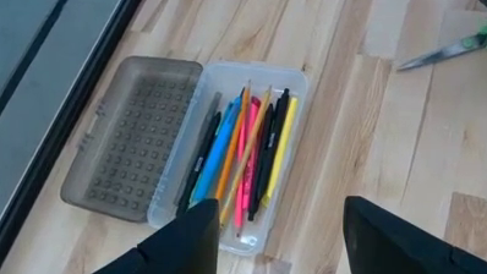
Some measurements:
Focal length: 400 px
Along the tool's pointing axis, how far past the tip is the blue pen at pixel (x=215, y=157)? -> around 33.1 centimeters
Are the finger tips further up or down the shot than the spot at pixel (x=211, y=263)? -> up
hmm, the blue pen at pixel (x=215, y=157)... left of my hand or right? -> left
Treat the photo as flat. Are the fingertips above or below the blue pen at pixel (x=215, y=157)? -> below
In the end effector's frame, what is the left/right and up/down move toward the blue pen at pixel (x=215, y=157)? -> left 4.8 centimeters / down 11.1 centimeters
